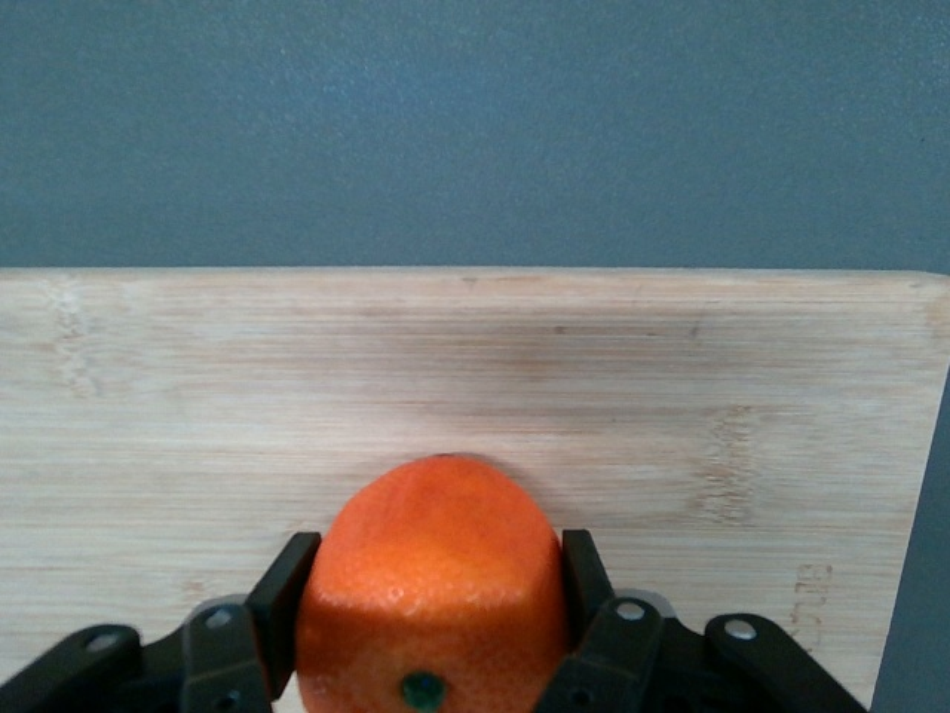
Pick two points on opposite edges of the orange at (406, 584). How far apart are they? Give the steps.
Actual size ≈ 5.9 cm
Opposite edges: (306, 584), (563, 584)
Size in the image = 563 - 306 = 257 px
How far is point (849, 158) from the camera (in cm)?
15.2
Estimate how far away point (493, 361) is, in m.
0.15
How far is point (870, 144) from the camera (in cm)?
15.1
